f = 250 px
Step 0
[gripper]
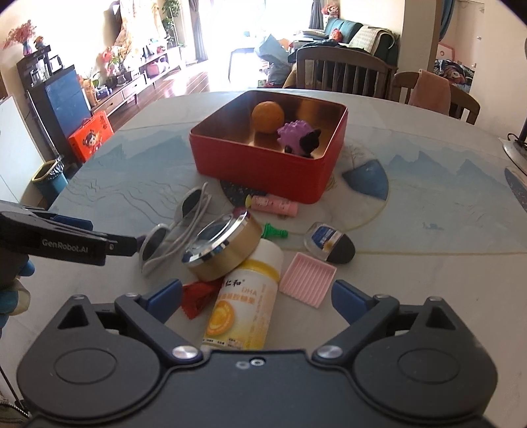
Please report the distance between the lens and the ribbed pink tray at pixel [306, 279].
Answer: About 22.2cm.
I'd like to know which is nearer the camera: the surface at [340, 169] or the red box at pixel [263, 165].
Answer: The red box at pixel [263, 165].
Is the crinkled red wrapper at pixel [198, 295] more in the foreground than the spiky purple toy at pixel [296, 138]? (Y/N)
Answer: Y.
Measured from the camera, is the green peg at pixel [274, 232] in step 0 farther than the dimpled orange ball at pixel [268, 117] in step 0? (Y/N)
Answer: N.
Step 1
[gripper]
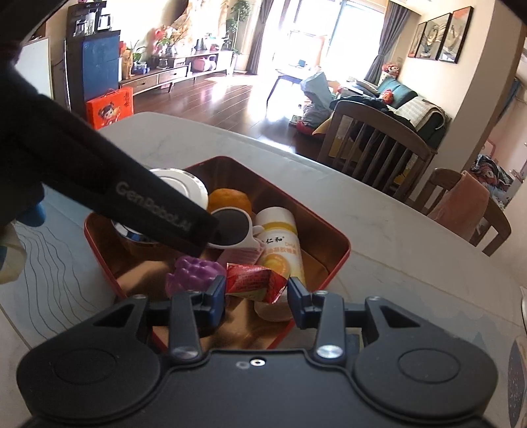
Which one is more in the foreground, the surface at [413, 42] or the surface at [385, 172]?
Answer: The surface at [385, 172].
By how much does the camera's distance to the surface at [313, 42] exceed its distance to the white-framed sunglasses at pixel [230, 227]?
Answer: About 308.8cm.
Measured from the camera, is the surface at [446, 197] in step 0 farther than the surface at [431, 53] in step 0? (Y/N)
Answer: N.
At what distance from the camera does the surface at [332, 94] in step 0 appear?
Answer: About 50.6cm.
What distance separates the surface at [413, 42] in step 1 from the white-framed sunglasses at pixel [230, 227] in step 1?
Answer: About 424.7cm.
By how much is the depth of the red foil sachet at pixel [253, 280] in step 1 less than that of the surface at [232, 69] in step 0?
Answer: 267.3cm.
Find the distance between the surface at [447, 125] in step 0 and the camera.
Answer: About 43.4cm.
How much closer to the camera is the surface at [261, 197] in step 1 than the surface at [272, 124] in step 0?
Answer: 8.2cm.
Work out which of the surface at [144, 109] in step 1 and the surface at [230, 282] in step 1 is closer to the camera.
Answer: The surface at [230, 282] in step 1.
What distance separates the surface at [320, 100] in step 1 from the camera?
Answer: About 194.8cm.
